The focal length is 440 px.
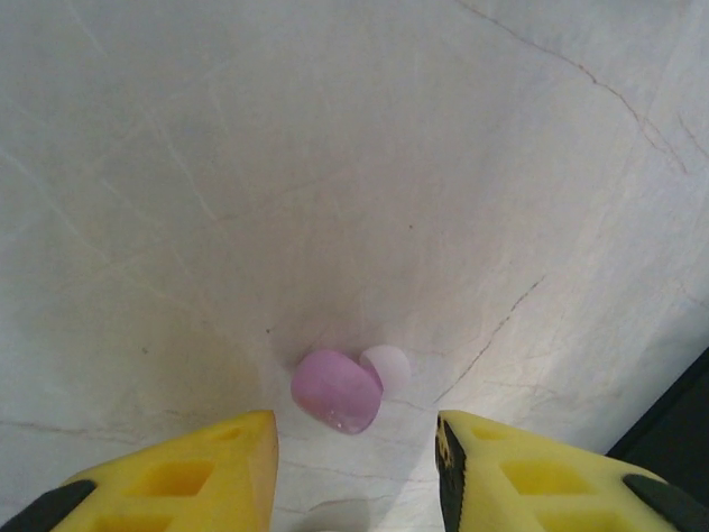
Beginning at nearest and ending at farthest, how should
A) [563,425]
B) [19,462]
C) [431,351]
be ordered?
[19,462] → [431,351] → [563,425]

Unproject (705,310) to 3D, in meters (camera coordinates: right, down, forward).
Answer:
(0.135, 0.017, 0.170)

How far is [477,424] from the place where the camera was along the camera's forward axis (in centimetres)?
8.1

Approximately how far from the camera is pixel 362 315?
96mm

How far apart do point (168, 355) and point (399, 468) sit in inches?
3.28

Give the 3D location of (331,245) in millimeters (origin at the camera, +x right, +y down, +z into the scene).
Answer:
(-4, -4, 84)

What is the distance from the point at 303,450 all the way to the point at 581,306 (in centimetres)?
9.0

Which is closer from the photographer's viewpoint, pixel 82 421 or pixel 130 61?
pixel 130 61

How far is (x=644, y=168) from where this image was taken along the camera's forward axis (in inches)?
4.46

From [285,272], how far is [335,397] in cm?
2.6

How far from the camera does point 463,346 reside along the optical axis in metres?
0.12

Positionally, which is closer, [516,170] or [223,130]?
[223,130]

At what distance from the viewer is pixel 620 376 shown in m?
0.17

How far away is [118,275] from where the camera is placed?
0.07 meters

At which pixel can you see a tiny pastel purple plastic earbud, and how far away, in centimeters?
(334, 390), 8.6 centimeters

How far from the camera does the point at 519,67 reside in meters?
0.08

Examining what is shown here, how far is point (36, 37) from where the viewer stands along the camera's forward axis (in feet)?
0.17

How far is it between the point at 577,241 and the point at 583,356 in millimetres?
52
